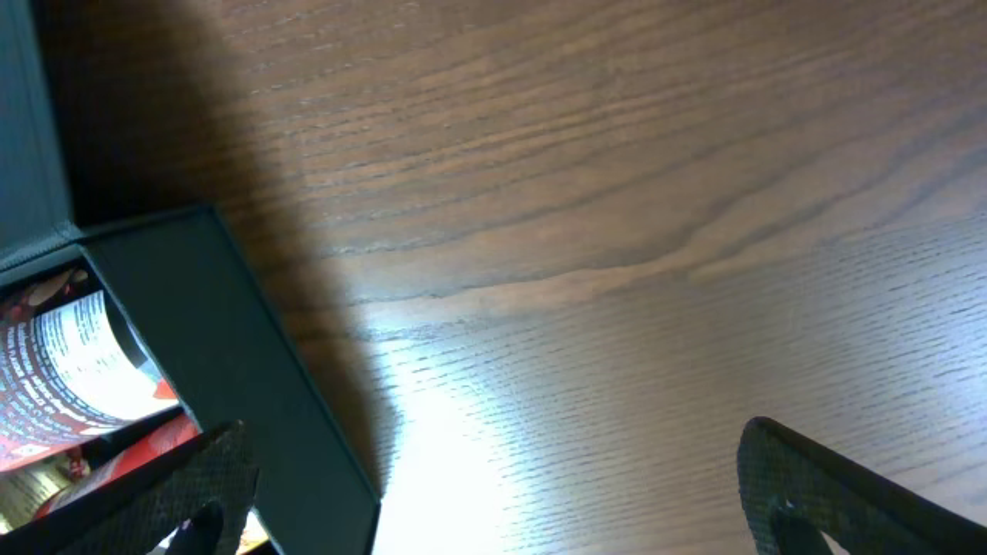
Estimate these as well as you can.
<question>How far must the end effector travel sideways and vertically to aim directly at the dark lid seen at (36, 198)?</question>
<answer>13.9 centimeters to the left, 3.0 centimeters up.</answer>
<question>Give the straight-line distance between the box seen at (162, 259) and the tool tip.</question>
<answer>Around 15.4 centimeters.</answer>
<question>Advance the TCP 3 centimeters along its approach direction: would it remain short of the dark lid seen at (36, 198)? (yes/no)</question>
<answer>Yes.</answer>
